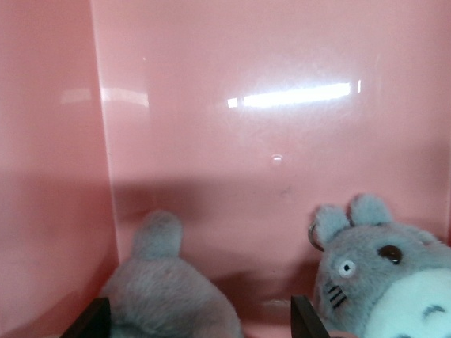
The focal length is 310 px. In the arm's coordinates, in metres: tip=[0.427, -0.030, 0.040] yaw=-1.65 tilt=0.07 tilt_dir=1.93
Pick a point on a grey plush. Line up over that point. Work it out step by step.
Grey plush: pixel (172, 317)
Spot straight below the gripper: (200, 302)
Gap right in the image ≈ -0.010 m
Gap up in the image ≈ 0.004 m
Image right, in the arm's axes = (cos(yaw), sin(yaw)) = (cos(-1.65), sin(-1.65)) = (-0.079, -0.997)
Image up, in the arm's axes = (-sin(yaw), cos(yaw)) = (0.997, -0.079)
Move = gap right × image right + gap up × image up = -0.010 × (-0.079, -0.997) + 0.004 × (0.997, -0.079) = (0.005, 0.010) m
Target = tip + move = (0.427, -0.030) + (0.005, 0.010) = (0.432, -0.020) m
Length of the move = √(0.005² + 0.010²) = 0.011 m
Already lined up (within 0.02 m)? 0.011 < 0.02, so yes
